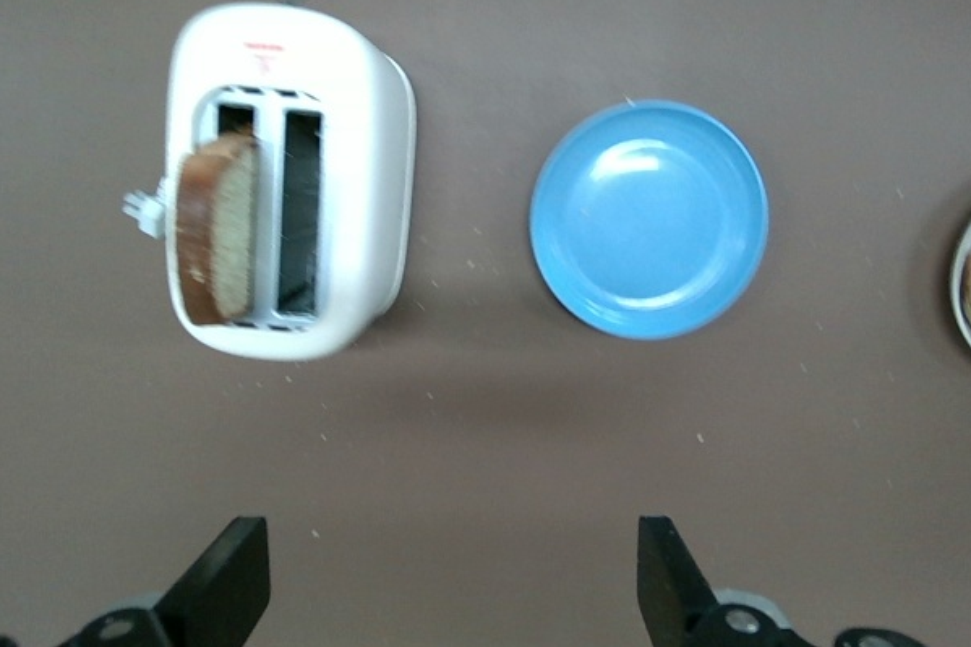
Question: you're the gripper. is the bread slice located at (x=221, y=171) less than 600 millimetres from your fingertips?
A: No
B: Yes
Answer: B

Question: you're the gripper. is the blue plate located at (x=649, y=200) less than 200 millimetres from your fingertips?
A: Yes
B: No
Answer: B

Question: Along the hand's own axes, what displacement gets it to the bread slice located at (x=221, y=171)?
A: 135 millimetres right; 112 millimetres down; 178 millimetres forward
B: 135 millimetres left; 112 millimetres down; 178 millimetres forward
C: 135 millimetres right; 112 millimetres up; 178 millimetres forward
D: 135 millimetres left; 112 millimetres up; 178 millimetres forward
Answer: D

